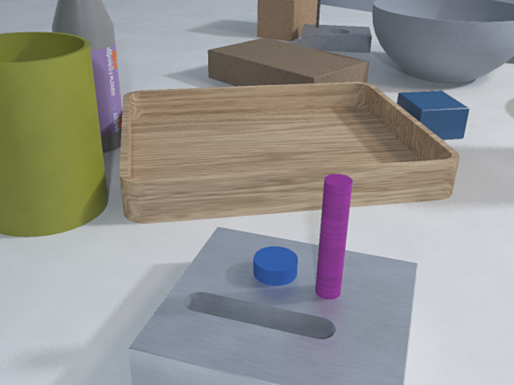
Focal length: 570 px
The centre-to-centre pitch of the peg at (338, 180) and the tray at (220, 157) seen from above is 22.0 centimetres.
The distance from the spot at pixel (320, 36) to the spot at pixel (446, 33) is 23.3 centimetres.
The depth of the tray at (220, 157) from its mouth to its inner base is 2.5 centimetres.
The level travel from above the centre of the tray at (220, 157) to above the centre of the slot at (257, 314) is 23.7 centimetres.
